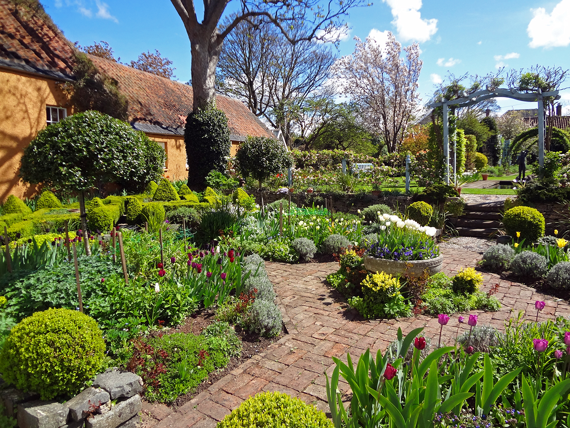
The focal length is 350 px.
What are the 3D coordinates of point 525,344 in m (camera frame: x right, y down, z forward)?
(2.01, 1.09, 2.91)

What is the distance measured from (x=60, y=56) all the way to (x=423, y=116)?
993 inches

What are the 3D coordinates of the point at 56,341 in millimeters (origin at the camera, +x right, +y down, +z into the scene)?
(-1781, 994, 2723)

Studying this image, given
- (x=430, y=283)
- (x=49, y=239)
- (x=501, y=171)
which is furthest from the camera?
(x=501, y=171)

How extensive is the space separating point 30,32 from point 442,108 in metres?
14.9

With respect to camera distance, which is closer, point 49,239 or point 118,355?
point 118,355

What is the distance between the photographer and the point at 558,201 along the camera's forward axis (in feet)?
29.0

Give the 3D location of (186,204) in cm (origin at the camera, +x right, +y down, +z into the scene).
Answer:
(-298, -29, 1055)

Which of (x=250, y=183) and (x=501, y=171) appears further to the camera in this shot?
(x=501, y=171)

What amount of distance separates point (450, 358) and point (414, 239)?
2600 mm

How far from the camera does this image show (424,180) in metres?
11.9

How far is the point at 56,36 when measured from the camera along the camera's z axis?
13.4m

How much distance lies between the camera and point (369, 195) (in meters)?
11.8

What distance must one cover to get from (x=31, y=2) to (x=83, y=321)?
14.9 metres

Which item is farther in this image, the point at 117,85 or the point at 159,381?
the point at 117,85

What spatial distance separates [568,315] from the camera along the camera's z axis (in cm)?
442

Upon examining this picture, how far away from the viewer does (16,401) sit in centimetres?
269

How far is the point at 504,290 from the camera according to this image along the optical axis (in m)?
5.57

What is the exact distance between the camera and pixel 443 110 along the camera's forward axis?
37.6ft

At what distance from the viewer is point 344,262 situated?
5.84 meters

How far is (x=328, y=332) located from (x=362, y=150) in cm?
2862

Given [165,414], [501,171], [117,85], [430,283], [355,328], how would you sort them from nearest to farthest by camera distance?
1. [165,414]
2. [355,328]
3. [430,283]
4. [117,85]
5. [501,171]

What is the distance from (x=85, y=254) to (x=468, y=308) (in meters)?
5.46
